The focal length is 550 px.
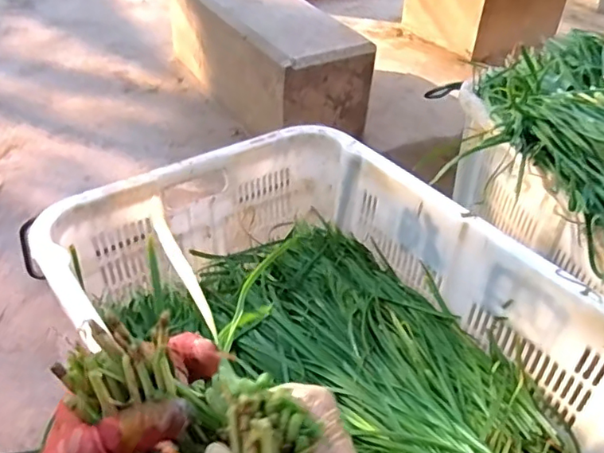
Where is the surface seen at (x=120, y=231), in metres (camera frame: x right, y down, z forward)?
(-0.245, 0.006, 0.738)

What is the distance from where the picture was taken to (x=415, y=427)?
1.941 feet

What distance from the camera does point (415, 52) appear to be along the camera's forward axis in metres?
1.740

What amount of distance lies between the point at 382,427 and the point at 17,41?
5.656ft

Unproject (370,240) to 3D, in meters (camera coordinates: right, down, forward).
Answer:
(0.105, 0.021, 0.845)

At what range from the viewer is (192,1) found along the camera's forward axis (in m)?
1.460

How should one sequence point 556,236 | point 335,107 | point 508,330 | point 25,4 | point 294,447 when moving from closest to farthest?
1. point 294,447
2. point 508,330
3. point 556,236
4. point 335,107
5. point 25,4

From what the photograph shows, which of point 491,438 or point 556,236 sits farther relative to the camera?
point 556,236

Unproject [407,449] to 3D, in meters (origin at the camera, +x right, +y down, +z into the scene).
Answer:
(0.111, 0.235, 0.578)

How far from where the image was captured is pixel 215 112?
1.532 m

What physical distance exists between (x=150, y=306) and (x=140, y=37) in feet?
4.598

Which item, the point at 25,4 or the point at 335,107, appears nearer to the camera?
the point at 335,107

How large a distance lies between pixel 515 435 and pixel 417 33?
1472mm

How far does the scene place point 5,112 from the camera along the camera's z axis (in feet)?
4.773

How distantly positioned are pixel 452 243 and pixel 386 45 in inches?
47.80

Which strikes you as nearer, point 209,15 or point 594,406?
point 594,406

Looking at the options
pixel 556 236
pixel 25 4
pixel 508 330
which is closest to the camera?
pixel 508 330

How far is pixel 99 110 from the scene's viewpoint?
1508 mm

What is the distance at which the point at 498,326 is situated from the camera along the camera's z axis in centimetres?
69.1

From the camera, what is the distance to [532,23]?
1.682 metres

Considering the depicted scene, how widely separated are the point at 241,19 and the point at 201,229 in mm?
682

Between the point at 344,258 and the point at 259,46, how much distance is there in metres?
0.639

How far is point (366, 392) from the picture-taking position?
0.634 metres
